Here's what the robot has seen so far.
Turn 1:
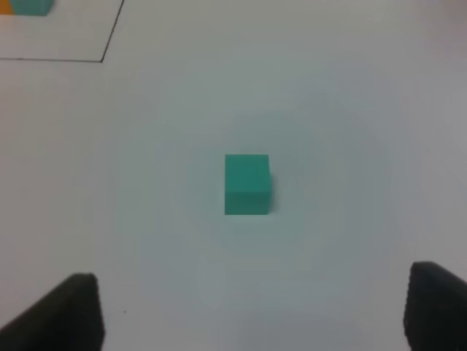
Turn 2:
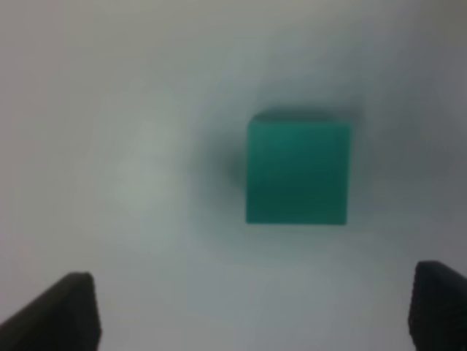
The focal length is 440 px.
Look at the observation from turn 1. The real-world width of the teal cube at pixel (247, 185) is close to 4.1 cm.
